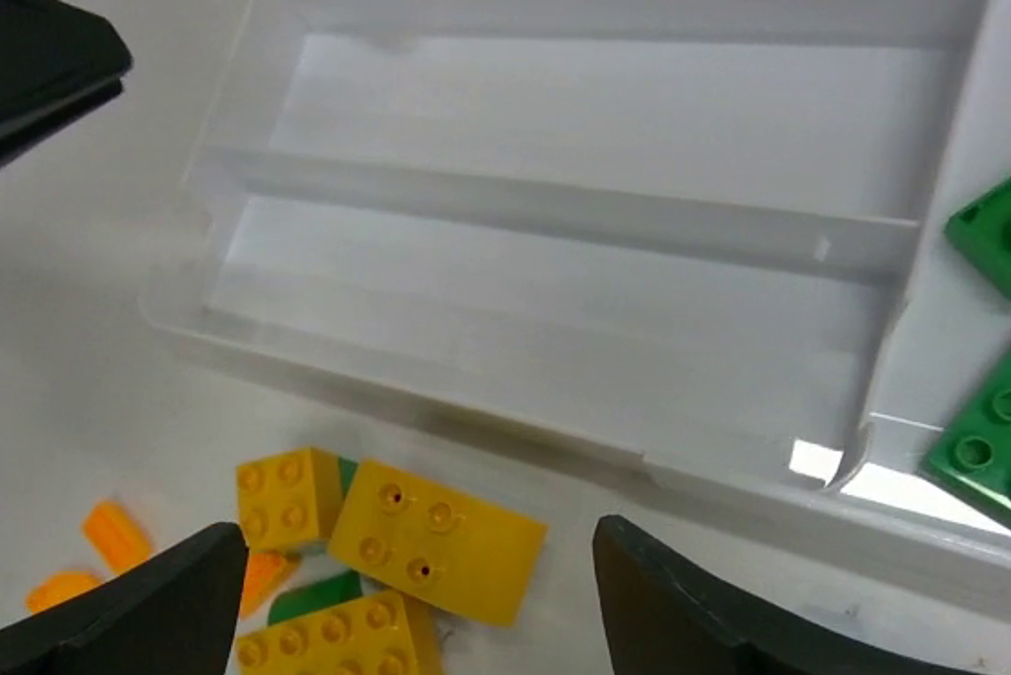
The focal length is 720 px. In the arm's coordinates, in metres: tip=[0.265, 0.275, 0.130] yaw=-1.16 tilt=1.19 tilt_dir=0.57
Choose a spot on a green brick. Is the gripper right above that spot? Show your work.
Green brick: pixel (975, 459)
Going straight down, the gripper lands at: (498, 562)
Error right in the picture ≈ 0.125 m
Error up in the picture ≈ 0.024 m
Picture right, in the arm's axes = (cos(yaw), sin(yaw)) = (cos(-1.16), sin(-1.16)) = (0.399, -0.917)
Picture up, in the arm's axes = (-sin(yaw), cos(yaw)) = (0.917, 0.399)
Move = error right × picture right + error up × picture up = 0.125 × (0.399, -0.917) + 0.024 × (0.917, 0.399) = (0.072, -0.105) m
Goal = tip + move = (0.265, 0.275) + (0.072, -0.105) = (0.337, 0.170) m
Length of the move = √(0.072² + (-0.105)²) = 0.127 m
Lined up (within 0.02 m)? 0.127 ≥ 0.02, so no
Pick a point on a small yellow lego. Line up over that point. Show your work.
Small yellow lego: pixel (437, 544)
Going straight down, the gripper lands at: (498, 562)
Error right in the picture ≈ -0.015 m
Error up in the picture ≈ 0.005 m
Picture right, in the arm's axes = (cos(yaw), sin(yaw)) = (cos(-1.16), sin(-1.16)) = (0.399, -0.917)
Picture up, in the arm's axes = (-sin(yaw), cos(yaw)) = (0.917, 0.399)
Move = error right × picture right + error up × picture up = -0.015 × (0.399, -0.917) + 0.005 × (0.917, 0.399) = (-0.001, 0.016) m
Goal = tip + move = (0.265, 0.275) + (-0.001, 0.016) = (0.264, 0.291) m
Length of the move = √((-0.001)² + 0.016²) = 0.016 m
Lined up before the move (within 0.02 m)? 0.016 < 0.02, so yes
